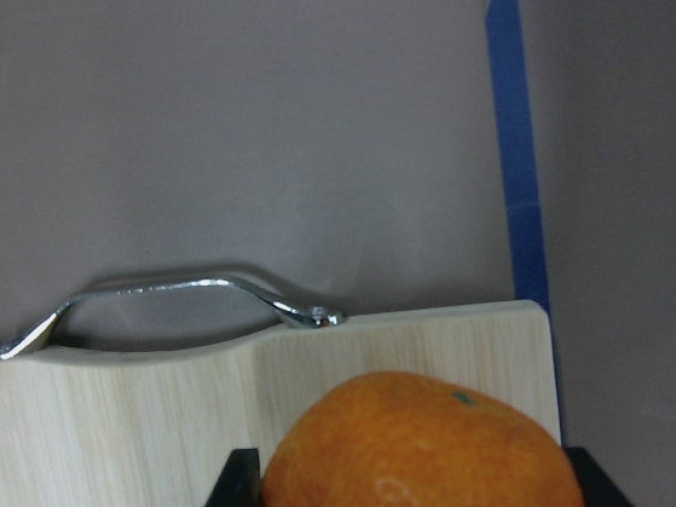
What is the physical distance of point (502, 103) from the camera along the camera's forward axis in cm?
16.0

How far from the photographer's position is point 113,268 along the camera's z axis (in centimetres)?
18.7

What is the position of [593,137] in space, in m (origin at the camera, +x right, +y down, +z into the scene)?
(0.072, -0.033, 0.157)

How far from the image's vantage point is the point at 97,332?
189 mm

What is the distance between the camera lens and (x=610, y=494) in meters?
0.12

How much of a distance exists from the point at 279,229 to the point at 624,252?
0.336 feet

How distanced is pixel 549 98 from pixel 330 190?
6.8 cm

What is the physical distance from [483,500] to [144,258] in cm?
12.7

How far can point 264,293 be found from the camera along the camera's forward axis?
17.7 centimetres

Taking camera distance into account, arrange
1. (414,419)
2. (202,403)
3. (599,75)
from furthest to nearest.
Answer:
(202,403), (599,75), (414,419)

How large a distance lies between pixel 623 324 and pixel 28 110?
19.7 centimetres

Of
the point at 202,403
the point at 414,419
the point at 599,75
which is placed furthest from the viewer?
the point at 202,403

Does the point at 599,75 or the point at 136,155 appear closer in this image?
the point at 599,75

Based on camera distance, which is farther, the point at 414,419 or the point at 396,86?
the point at 396,86

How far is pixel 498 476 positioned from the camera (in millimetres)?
114

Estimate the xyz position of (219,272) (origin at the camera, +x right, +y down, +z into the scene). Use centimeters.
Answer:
(-3.8, 0.6, 18.0)

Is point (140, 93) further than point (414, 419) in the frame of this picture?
Yes

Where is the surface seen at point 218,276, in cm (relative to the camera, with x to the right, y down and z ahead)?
(-3.8, 0.7, 18.0)

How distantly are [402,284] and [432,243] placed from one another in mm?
16

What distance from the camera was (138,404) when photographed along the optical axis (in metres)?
0.18

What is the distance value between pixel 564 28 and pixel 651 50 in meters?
0.02

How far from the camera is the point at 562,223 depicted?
16.1 cm

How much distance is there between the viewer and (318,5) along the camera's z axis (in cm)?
16.6
